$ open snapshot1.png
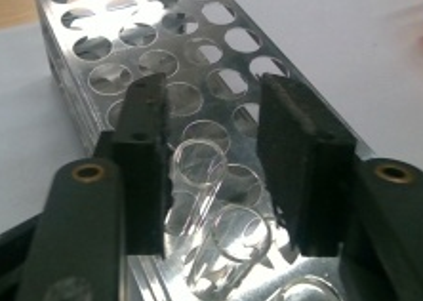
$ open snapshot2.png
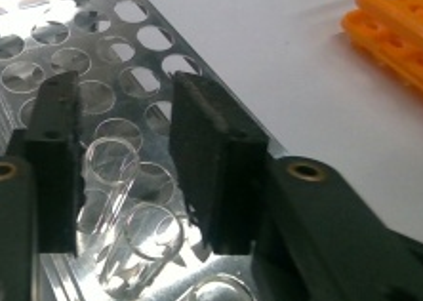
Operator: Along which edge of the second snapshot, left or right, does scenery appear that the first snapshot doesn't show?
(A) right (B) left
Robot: A
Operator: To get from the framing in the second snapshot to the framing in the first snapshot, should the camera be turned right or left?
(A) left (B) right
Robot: A
